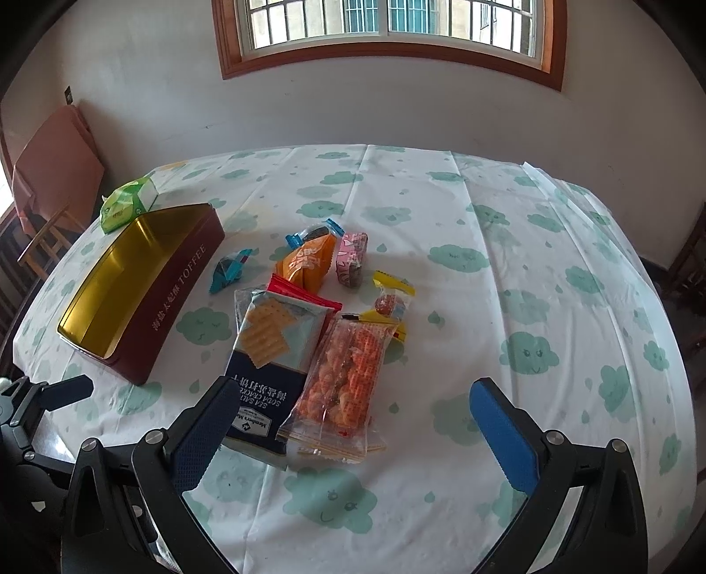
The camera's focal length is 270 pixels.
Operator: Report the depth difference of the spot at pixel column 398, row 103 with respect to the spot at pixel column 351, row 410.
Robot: 76.7 centimeters.
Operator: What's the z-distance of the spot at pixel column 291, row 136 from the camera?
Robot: 112.3 centimeters.
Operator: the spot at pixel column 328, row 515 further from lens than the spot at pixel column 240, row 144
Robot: No.
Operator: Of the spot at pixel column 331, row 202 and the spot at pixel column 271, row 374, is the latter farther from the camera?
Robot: No.
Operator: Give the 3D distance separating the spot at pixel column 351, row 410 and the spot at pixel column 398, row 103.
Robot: 119.3 centimeters.
